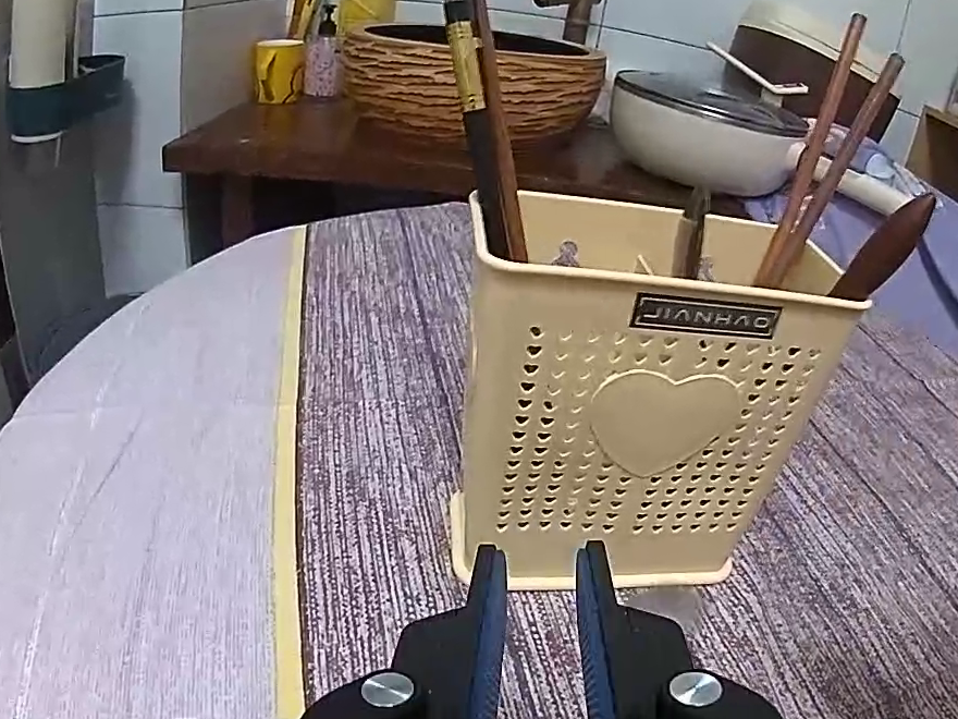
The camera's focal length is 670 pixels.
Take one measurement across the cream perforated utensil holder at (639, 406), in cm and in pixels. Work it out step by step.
Actual span ~ 16.6 cm
Edges: (646, 585), (674, 210)
Span in the image = sqrt((674 - 646)**2 + (585 - 210)**2) = 376 px
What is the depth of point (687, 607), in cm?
28.8
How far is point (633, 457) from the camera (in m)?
0.245
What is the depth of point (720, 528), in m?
0.282
